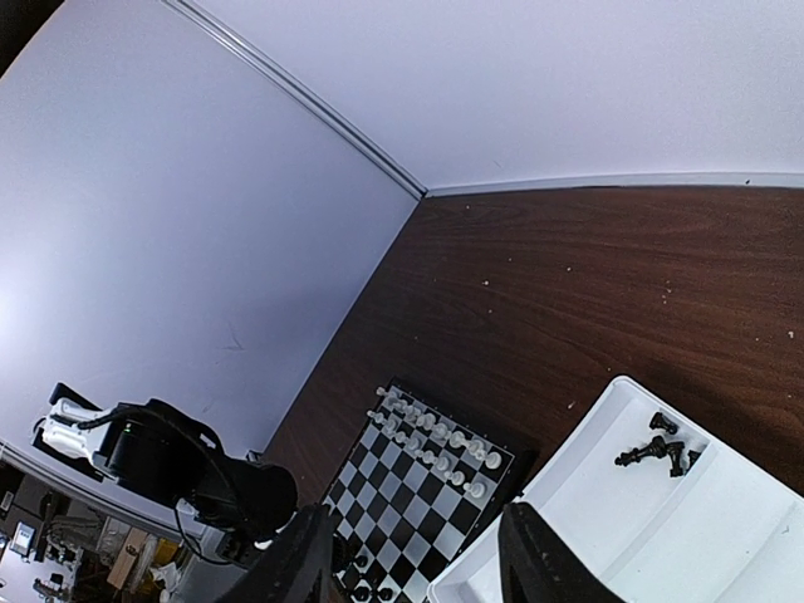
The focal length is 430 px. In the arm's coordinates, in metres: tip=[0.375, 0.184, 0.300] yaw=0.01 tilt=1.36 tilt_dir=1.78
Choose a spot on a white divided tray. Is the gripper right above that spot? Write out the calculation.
White divided tray: pixel (716, 533)
Spot straight below the gripper: (677, 581)
Offset right in the image ≈ 0.039 m
Offset up in the image ≈ 0.024 m
Image right, in the arm's axes = (cos(yaw), sin(yaw)) = (cos(0.01), sin(0.01)) = (1.000, 0.010)
Image up, in the arm's axes = (-sin(yaw), cos(yaw)) = (-0.010, 1.000)
Move = offset right × image right + offset up × image up = 0.039 × (1.000, 0.010) + 0.024 × (-0.010, 1.000) = (0.039, 0.024) m
Goal = tip + move = (0.375, 0.184) + (0.039, 0.024) = (0.414, 0.208) m
Distance to move = √(0.039² + 0.024²) = 0.046 m
Lined up (within 0.02 m)? 0.046 ≥ 0.02, so no
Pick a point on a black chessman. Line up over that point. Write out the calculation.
Black chessman: pixel (657, 449)
Spot straight below the gripper: (677, 581)
Offset right in the image ≈ 0.018 m (measured in the arm's xy plane; from this camera angle, the point appears left of the landing spot)
Offset up in the image ≈ 0.109 m
Image right, in the arm's axes = (cos(yaw), sin(yaw)) = (cos(0.01), sin(0.01)) = (1.000, 0.010)
Image up, in the arm's axes = (-sin(yaw), cos(yaw)) = (-0.010, 1.000)
Move = offset right × image right + offset up × image up = 0.018 × (1.000, 0.010) + 0.109 × (-0.010, 1.000) = (0.017, 0.109) m
Goal = tip + move = (0.375, 0.184) + (0.017, 0.109) = (0.392, 0.293) m
Distance to move = √(0.017² + 0.109²) = 0.110 m
Lined up already (within 0.02 m)? 0.110 ≥ 0.02, so no
